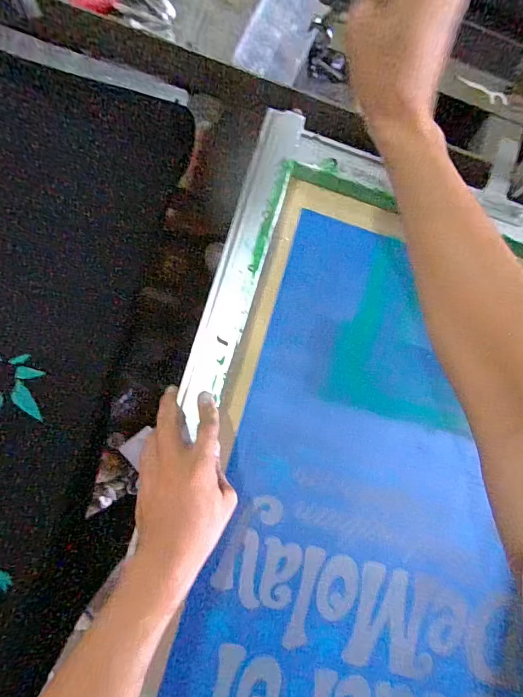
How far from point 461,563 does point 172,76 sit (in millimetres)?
619

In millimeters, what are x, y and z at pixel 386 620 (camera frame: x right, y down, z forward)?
(133, 289, 375)

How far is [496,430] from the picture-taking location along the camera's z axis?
261mm

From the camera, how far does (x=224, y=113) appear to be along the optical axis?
19.62 inches

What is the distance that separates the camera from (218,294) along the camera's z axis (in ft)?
1.354

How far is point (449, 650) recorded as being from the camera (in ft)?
1.210

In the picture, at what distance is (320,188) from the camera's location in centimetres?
46.1

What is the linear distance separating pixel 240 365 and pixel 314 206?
20.0 centimetres

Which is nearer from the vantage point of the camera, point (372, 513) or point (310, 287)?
point (372, 513)

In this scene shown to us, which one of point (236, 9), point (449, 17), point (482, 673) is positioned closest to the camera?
point (449, 17)

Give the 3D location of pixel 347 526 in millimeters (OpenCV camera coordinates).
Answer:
(92, 192, 391)

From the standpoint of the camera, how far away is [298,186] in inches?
18.17

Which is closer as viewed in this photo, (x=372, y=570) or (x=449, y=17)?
(x=449, y=17)

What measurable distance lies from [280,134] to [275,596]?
1.581 feet

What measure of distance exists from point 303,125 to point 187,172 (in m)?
0.152

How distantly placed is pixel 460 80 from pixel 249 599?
66.7 cm

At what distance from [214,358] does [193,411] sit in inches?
2.24

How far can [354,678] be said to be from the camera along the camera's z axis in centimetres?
36.1

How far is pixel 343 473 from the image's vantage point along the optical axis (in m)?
0.402

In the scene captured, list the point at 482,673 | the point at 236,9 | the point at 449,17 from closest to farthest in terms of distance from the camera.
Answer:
the point at 449,17 → the point at 482,673 → the point at 236,9

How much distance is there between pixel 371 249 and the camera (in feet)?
1.457

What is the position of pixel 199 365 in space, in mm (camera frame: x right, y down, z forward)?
(-58, 21, 395)

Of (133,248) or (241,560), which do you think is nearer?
(241,560)
